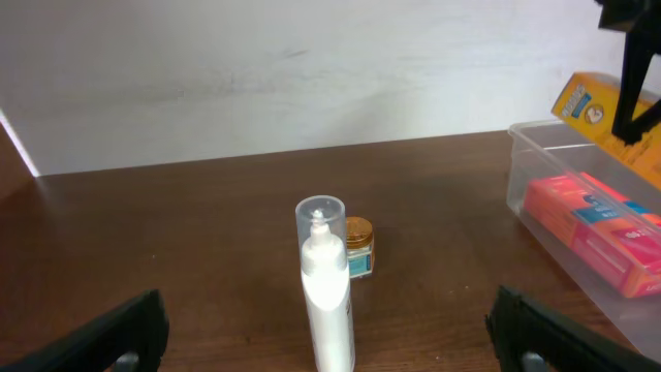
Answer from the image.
> Tell me the sideways offset of the small jar at pixel [359, 245] relative to the end effector.
2.7 cm to the right
> What is the forward (approach-axis) distance from the jaw tips to the white bottle at pixel [325, 279]?
7.9 cm
> Along the approach axis, how far is the small jar at pixel [359, 245] ahead of the jaws?
18.5 cm
